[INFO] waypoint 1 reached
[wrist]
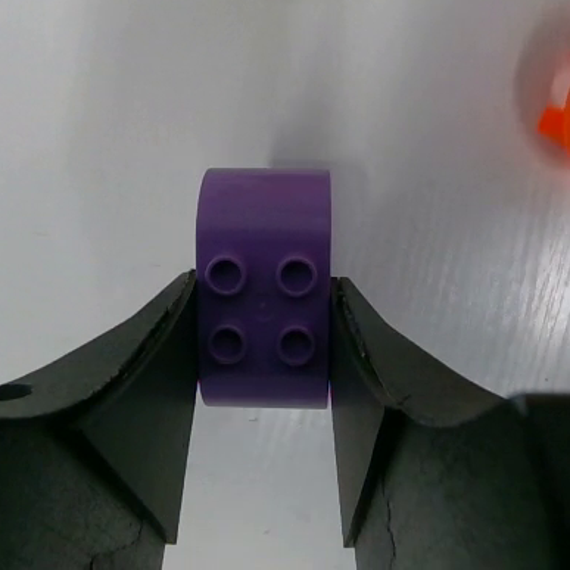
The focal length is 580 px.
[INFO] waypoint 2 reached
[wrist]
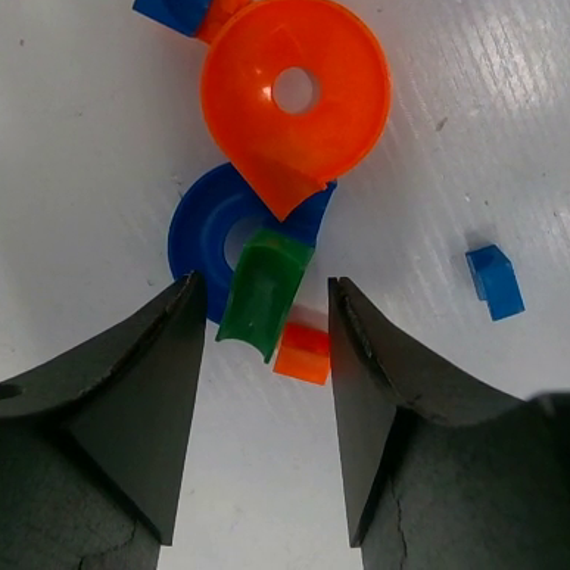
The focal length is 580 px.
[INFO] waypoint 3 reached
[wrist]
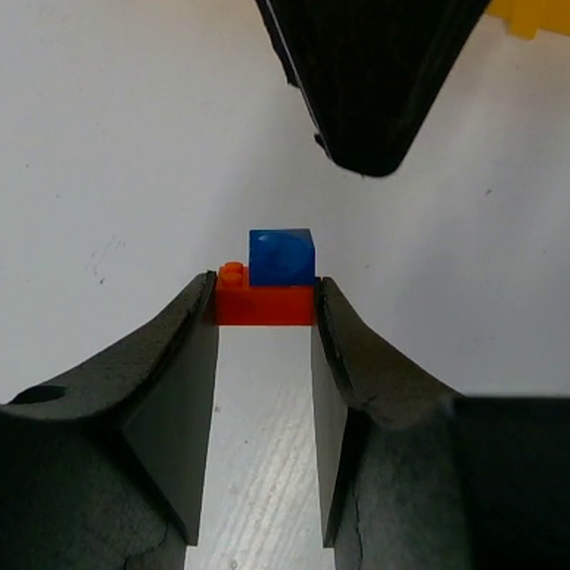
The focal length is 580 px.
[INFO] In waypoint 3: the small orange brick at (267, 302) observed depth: 5.5 in
